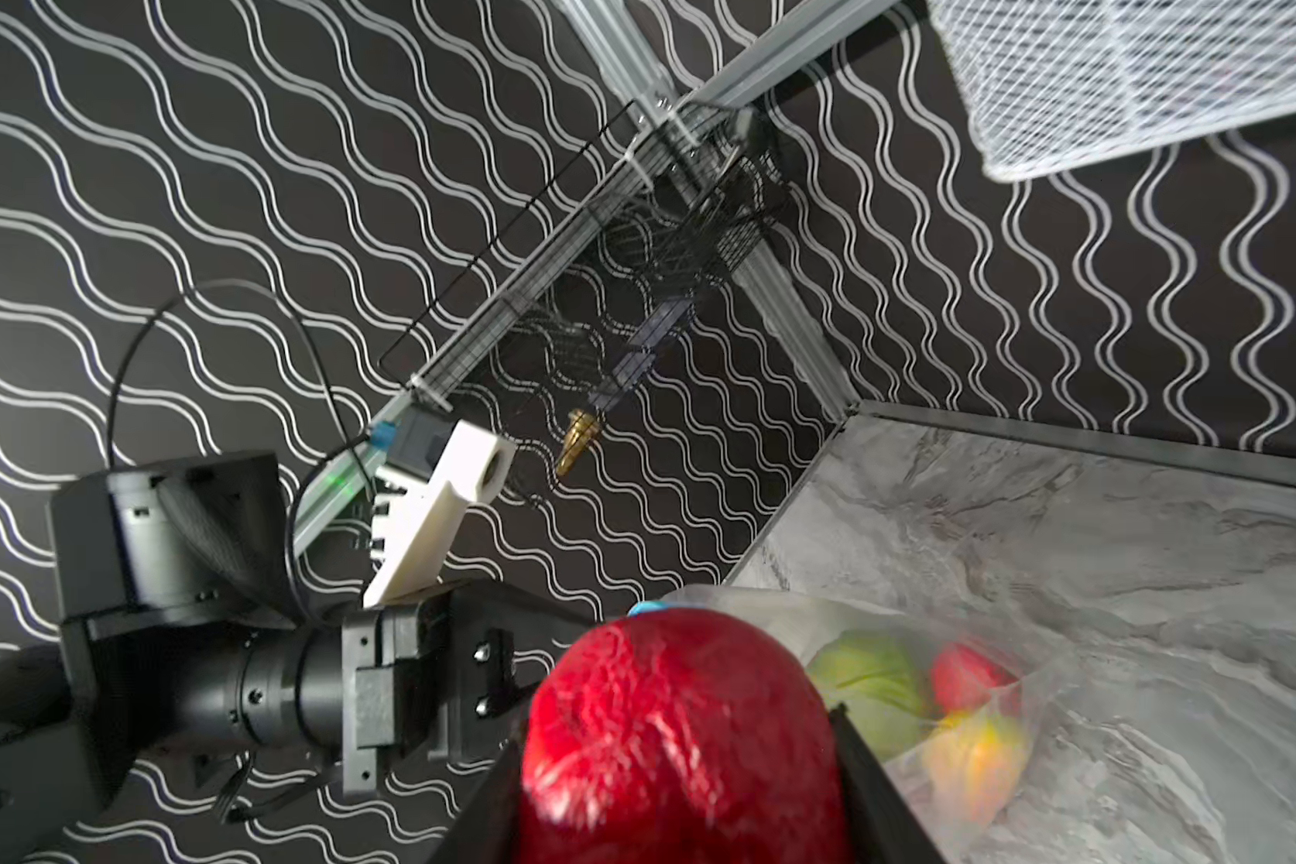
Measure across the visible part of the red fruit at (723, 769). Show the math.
Physical size ≈ 4.5 cm
Edge pixels: (522, 769), (837, 769)
Apparent size = 837 - 522 = 315 px
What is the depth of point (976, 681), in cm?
34.5
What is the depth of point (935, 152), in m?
0.41
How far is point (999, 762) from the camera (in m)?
0.32
